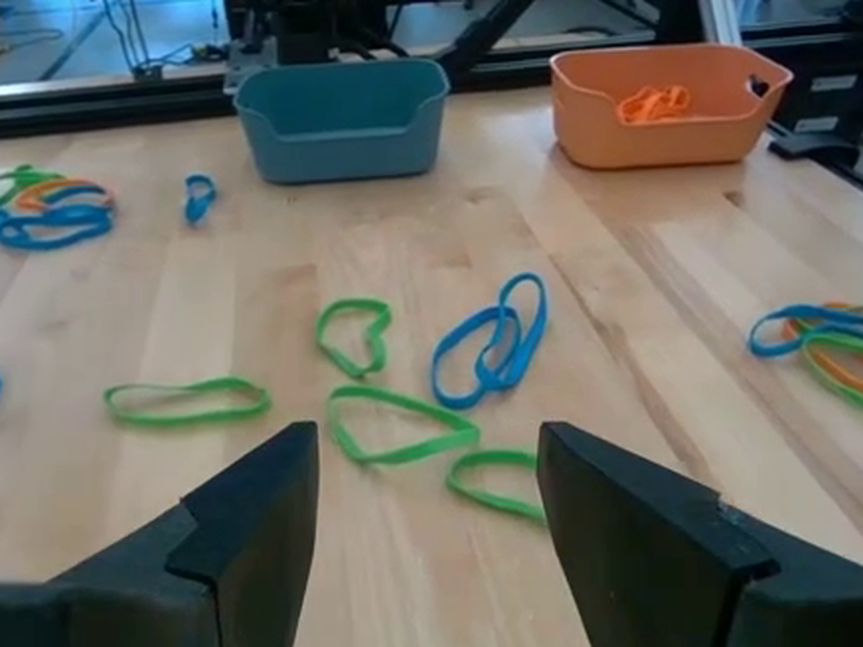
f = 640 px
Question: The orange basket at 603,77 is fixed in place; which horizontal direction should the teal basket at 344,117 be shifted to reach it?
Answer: right

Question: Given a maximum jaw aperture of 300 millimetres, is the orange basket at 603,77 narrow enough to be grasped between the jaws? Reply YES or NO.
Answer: YES

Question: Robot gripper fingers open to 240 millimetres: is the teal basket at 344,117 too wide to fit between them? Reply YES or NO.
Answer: NO

